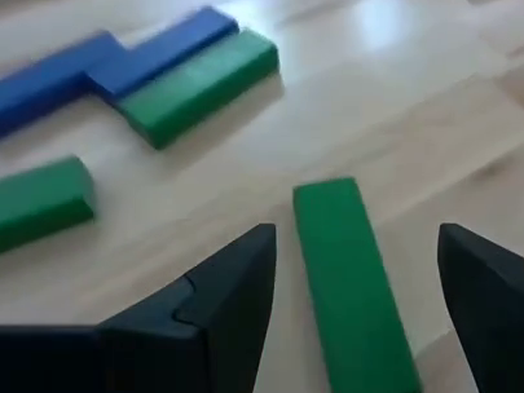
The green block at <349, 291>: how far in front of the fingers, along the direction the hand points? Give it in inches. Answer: 0.5
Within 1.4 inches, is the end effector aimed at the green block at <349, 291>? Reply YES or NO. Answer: YES
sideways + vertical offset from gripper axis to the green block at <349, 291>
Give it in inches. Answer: left 0.1, down 1.0
